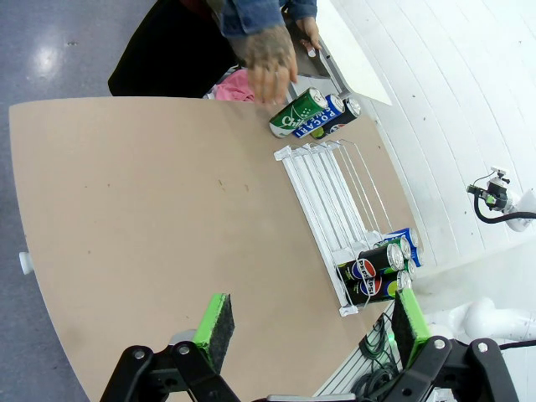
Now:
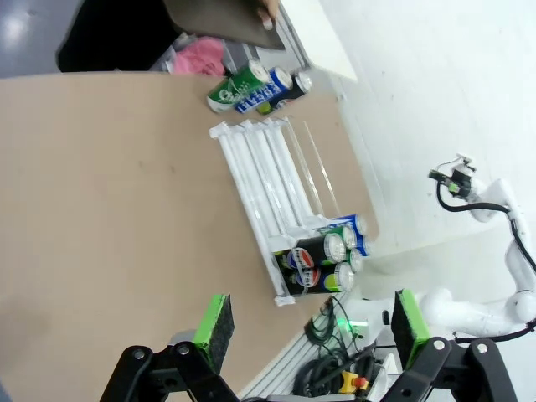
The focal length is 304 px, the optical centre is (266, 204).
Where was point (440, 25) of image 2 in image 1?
[463, 43]
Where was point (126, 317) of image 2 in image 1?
hidden
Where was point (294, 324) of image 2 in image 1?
[353, 337]
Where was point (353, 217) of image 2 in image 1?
[406, 230]
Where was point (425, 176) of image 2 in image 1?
[463, 191]
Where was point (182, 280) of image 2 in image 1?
[260, 290]
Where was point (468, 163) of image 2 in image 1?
[502, 176]
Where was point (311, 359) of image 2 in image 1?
[364, 373]
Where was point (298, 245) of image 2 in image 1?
[361, 257]
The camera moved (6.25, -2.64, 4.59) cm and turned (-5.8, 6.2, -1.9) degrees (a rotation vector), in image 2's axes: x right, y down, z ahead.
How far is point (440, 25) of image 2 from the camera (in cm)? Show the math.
Match in image 1: (463, 43)
Lens distortion: too large to triangulate
Depth ≈ 149.7 cm
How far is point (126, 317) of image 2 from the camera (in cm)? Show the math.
Match in image 1: hidden, so can't triangulate
Depth ≈ 36.5 cm
